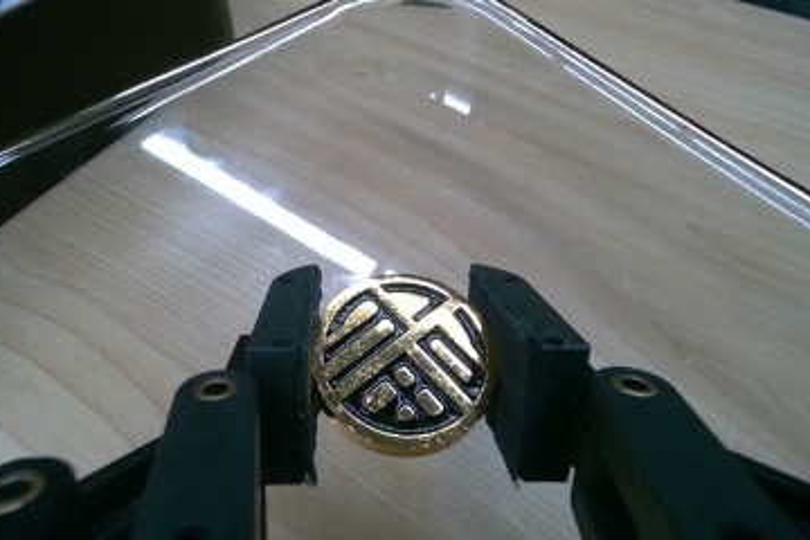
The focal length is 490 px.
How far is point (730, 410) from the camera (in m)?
0.151
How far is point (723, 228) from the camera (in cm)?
19.1
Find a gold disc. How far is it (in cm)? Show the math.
Position in the image: (403, 376)
Endpoints: (380, 277), (421, 452)
Size in pixels = √((421 − 380)² + (452 − 277)²) = 180 px
Physical size ≈ 3.0 cm
Distance from the camera = focal length × physical size ÷ size in pixels = 490 × 3.0 ÷ 180 = 8.2 cm
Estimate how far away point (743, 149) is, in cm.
21.5
